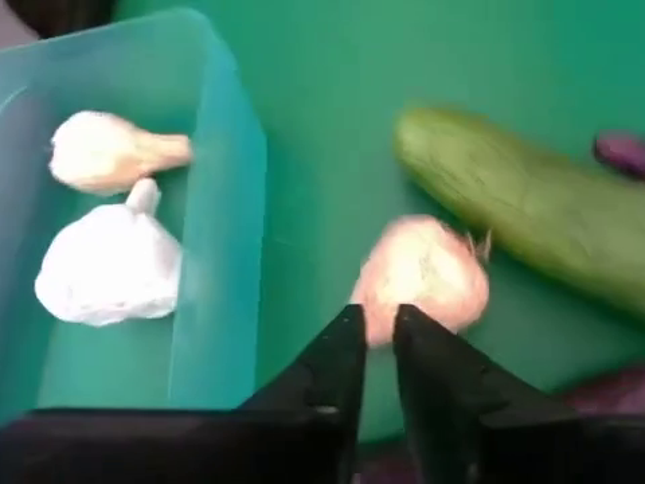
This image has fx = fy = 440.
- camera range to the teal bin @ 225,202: 17 cm
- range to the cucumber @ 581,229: 13 cm
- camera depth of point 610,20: 18 cm
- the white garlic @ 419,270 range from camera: 15 cm
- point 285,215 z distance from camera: 20 cm
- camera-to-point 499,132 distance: 15 cm
